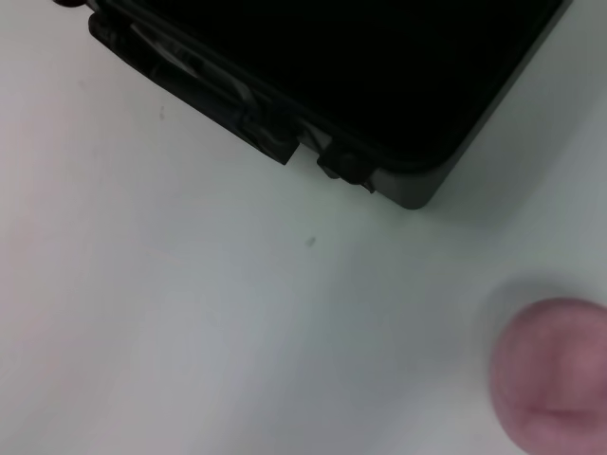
- Which is closest to the camera between the spot at pixel <168, 197> and the spot at pixel <576, 287>?
- the spot at pixel <576, 287>
- Estimate depth: the spot at pixel <562, 323>. Roughly is fine.
- 25 cm
- depth of the spot at pixel <79, 421>
Roughly is fine.
- 32 cm
- Camera distance of the spot at pixel <390, 433>? Roughly is fine.
- 29 cm
- distance from camera to the spot at pixel <229, 440>? Roughly is fine.
- 30 cm
- How much is the distance from the spot at pixel <79, 421> to the spot at pixel <390, 433>? Roughly is fine.
- 16 cm
- How far do you reckon the spot at pixel <357, 319> is from the spot at pixel <562, 323>? Roughly is fine.
- 9 cm
- How far is it from the spot at pixel <168, 197> over to the spot at pixel <229, 440>? Roughly is fine.
- 13 cm
